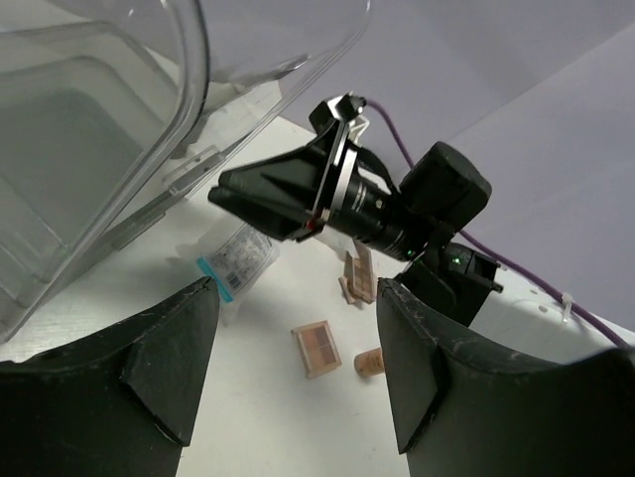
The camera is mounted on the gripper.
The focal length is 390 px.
sensor-to-spot at (x=405, y=399) distance = 0.102 meters
sensor-to-spot at (x=457, y=315) distance = 0.359 meters
sensor-to-spot at (x=520, y=238) distance = 0.812 meters
sensor-to-spot at (x=581, y=31) distance = 0.725 meters
sensor-to-spot at (x=486, y=295) distance = 0.347 meters
